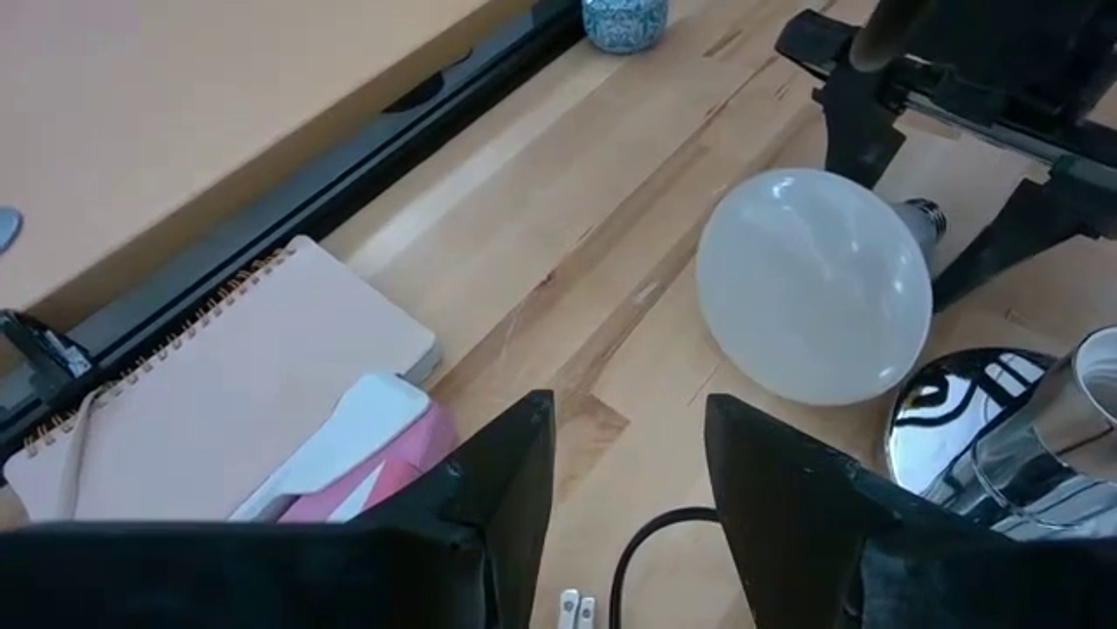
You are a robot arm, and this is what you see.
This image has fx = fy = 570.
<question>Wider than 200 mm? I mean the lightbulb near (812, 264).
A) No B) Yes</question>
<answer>A) No</answer>
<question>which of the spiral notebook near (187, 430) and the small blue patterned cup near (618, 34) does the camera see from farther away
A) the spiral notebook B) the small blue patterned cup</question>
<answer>B) the small blue patterned cup</answer>
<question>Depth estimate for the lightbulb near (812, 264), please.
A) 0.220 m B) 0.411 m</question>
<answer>A) 0.220 m</answer>
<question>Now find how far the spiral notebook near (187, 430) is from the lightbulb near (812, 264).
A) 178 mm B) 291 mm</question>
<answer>B) 291 mm</answer>
